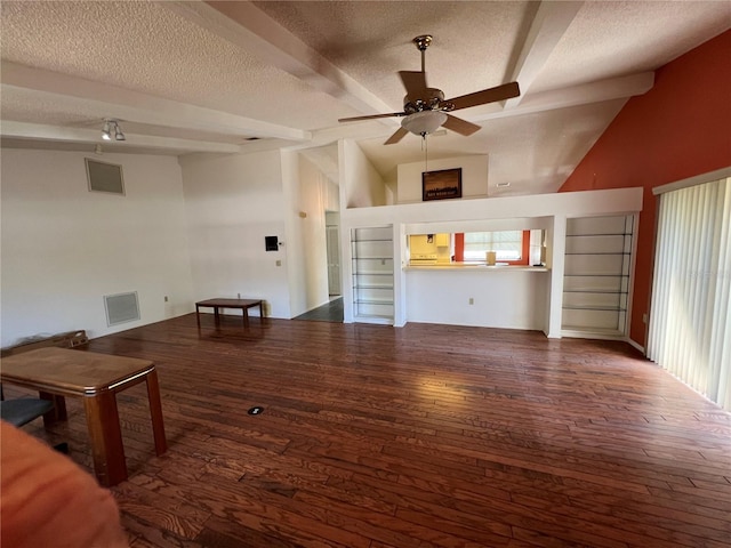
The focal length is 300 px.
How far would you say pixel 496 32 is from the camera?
2.66 meters

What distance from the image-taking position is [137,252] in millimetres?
5734

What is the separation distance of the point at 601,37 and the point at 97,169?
7085mm

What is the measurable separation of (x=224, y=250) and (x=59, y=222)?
248 cm

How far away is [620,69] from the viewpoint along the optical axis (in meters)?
3.40

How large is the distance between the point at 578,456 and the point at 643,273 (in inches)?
119

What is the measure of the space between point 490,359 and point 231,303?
4.72 meters

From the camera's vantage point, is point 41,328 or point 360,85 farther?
point 41,328

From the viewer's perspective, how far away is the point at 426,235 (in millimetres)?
6027

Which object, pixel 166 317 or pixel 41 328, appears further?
pixel 166 317

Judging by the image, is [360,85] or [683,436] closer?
[683,436]

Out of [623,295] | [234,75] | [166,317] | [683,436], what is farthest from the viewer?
[166,317]

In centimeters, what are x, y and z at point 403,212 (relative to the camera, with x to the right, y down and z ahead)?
(64, -102, 504)

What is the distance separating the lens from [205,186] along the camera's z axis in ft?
20.9

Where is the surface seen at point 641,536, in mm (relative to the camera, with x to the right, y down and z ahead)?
(1388, 1319, 1518)

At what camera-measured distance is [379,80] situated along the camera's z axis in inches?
136

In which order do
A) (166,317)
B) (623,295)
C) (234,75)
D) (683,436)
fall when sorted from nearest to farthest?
(683,436), (234,75), (623,295), (166,317)

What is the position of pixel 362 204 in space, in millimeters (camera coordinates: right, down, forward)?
(-58, -1393, 6078)

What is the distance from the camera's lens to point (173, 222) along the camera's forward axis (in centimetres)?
637

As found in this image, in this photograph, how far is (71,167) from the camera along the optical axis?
188 inches

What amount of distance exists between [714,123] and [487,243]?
5.88 meters

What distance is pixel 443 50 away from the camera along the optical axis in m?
2.91

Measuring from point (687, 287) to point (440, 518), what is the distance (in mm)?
3416
